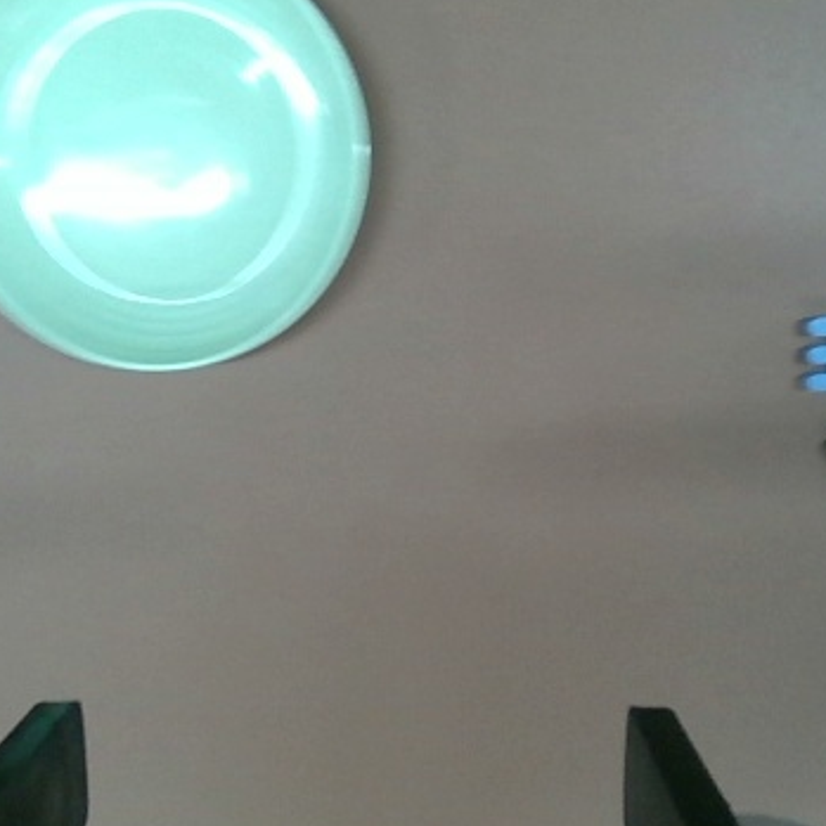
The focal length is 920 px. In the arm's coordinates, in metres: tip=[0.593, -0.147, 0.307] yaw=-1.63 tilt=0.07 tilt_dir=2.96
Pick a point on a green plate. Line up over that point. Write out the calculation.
Green plate: at (145, 121)
Where the gripper would land: (397, 437)
Offset right in the image ≈ -0.116 m
Offset up in the image ≈ 0.157 m
Image right, in the arm's axes = (cos(yaw), sin(yaw)) = (cos(-1.63), sin(-1.63)) = (-0.059, -0.998)
Image up, in the arm's axes = (-sin(yaw), cos(yaw)) = (0.998, -0.059)
Move = offset right × image right + offset up × image up = -0.116 × (-0.059, -0.998) + 0.157 × (0.998, -0.059) = (0.164, 0.107) m
Goal = tip + move = (0.593, -0.147) + (0.164, 0.107) = (0.757, -0.040) m
Length of the move = √(0.164² + 0.107²) = 0.196 m
Already lined up (within 0.02 m)? 0.196 ≥ 0.02, so no
